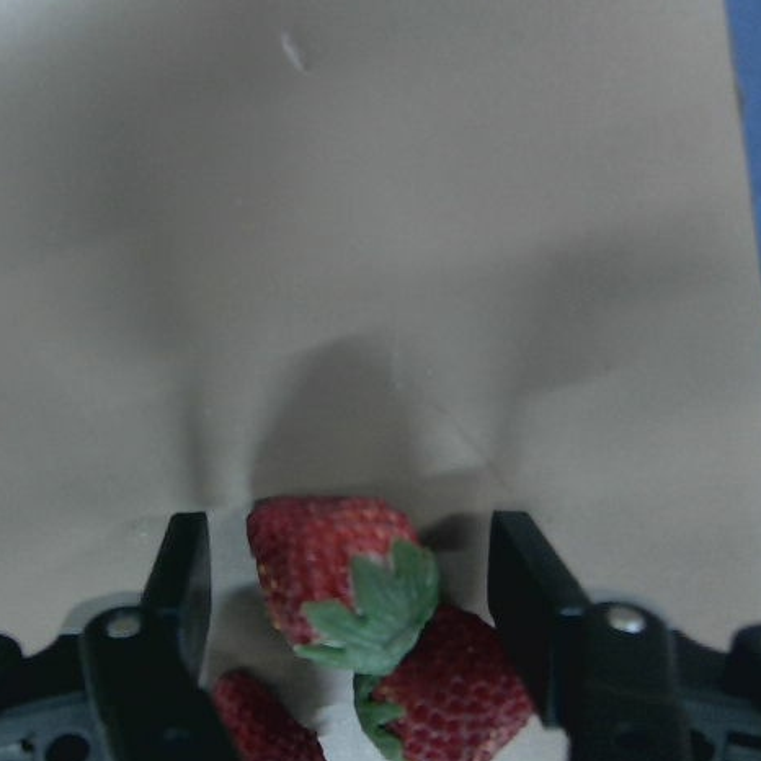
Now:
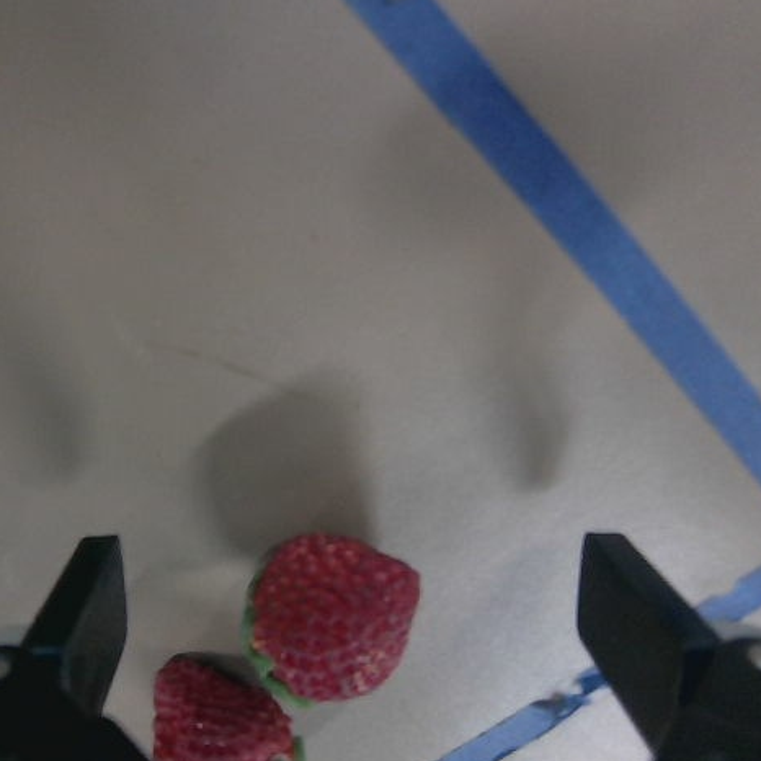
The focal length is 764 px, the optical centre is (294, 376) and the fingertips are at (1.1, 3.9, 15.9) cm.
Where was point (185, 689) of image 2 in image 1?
[242, 703]
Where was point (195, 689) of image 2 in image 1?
[250, 706]
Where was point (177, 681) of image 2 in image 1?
[236, 693]
